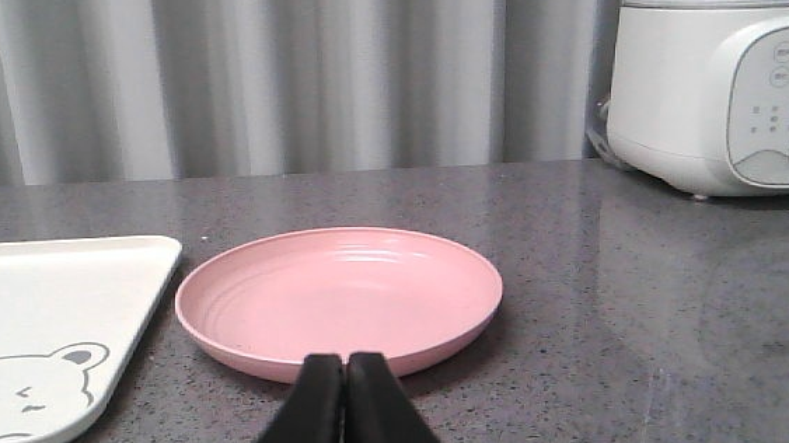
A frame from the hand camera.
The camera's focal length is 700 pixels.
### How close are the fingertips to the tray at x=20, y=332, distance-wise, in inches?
roughly 14.5 inches

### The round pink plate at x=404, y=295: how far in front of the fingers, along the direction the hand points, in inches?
roughly 11.9 inches

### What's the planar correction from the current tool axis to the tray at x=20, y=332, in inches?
left: 7.7 inches / down: 5.5 inches

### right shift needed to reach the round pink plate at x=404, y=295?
yes

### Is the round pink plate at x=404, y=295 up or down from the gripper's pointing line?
down

